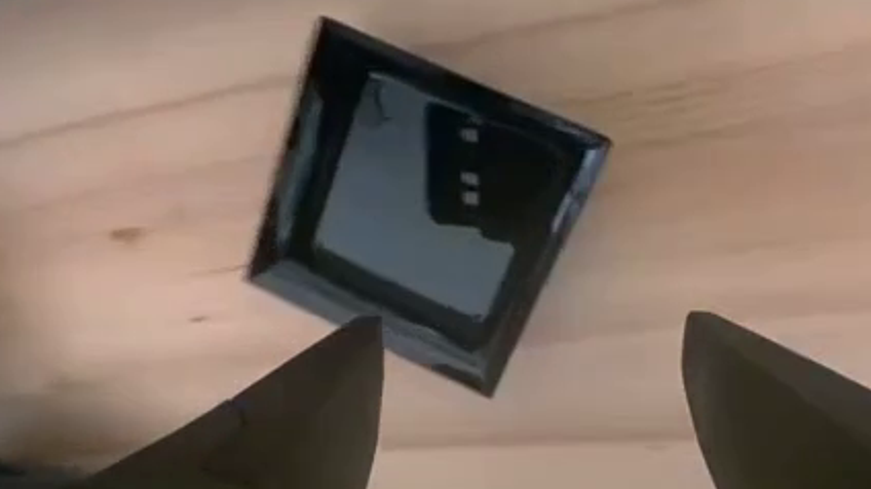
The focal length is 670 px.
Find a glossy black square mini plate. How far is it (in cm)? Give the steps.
Pixel: (436, 175)
Edge pixels: (284, 153), (549, 266)
Size in pixels = √((549 - 284)² + (266 - 153)²) = 288 px
Actual size ≈ 6.3 cm
Depth = focal length × actual size / size in pixels = 670 × 6.3 / 288 = 14.7 cm
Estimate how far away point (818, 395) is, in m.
0.076
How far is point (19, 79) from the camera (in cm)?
17.2
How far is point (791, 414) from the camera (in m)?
0.076
